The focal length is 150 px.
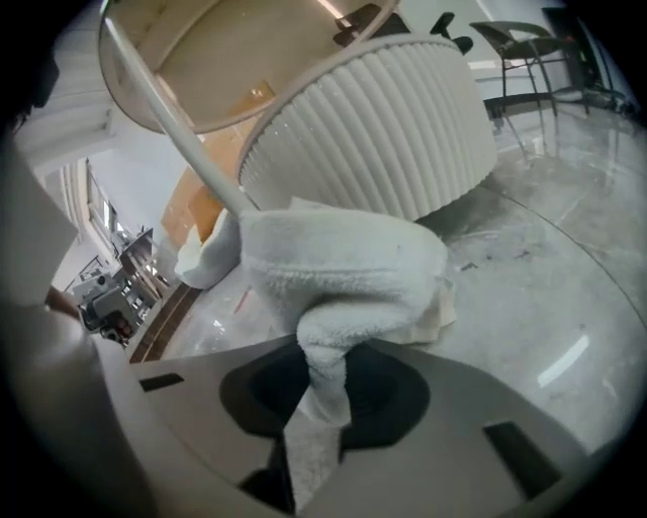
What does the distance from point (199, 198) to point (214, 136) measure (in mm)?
567

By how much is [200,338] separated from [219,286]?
1.388 ft

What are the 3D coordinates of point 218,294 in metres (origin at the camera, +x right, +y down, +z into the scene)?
(-0.514, 0.171, 0.625)

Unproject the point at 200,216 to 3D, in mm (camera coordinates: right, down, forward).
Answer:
(-958, -322, 940)

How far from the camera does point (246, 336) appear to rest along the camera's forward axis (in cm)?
24.5

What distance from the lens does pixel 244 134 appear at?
90.8 centimetres

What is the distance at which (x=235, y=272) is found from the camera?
74.8cm

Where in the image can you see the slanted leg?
(182, 133)

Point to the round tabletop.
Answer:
(201, 51)

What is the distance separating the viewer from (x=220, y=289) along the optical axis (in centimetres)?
67.4

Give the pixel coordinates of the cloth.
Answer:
[344,272]

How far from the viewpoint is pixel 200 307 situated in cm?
73.1

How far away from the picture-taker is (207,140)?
36.36 inches

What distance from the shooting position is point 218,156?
3.283 ft

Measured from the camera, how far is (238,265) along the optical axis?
2.812 ft
